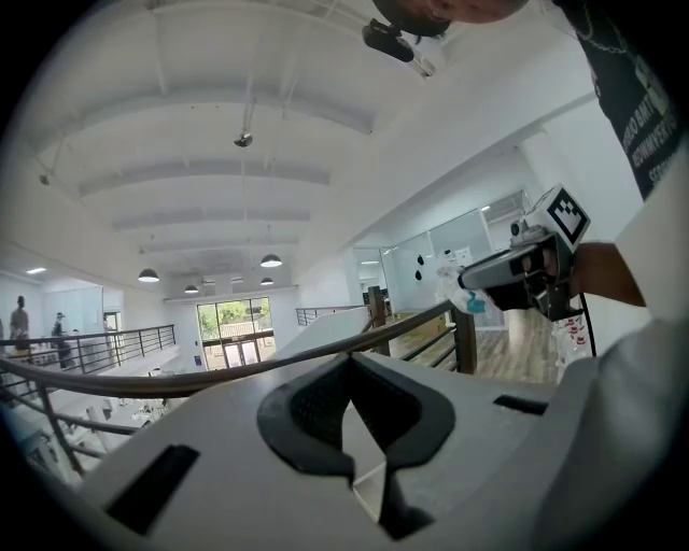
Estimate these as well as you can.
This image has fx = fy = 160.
| the surface at (x=446, y=179) depth (m) | 1.42 |
| the surface at (x=205, y=268) depth (m) | 5.25 |
| the surface at (x=416, y=230) distance to camera (m) | 3.89 |
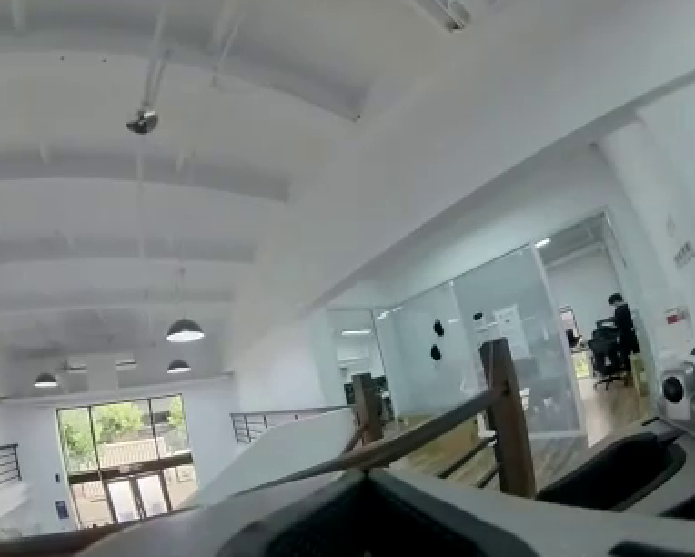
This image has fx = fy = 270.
| the surface at (x=286, y=310) depth (m) | 3.61 |
| the surface at (x=322, y=244) depth (m) | 3.02 |
| the surface at (x=457, y=323) distance to camera (m) | 3.83 |
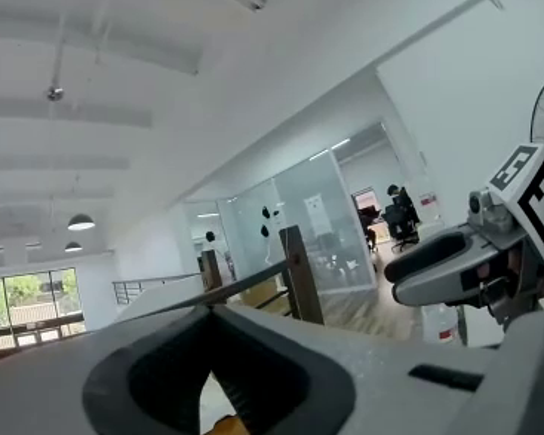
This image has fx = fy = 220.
| the surface at (x=129, y=86) depth (m) | 2.44 |
| the surface at (x=171, y=12) depth (m) | 1.67 |
| the surface at (x=334, y=24) distance to camera (m) | 1.58 |
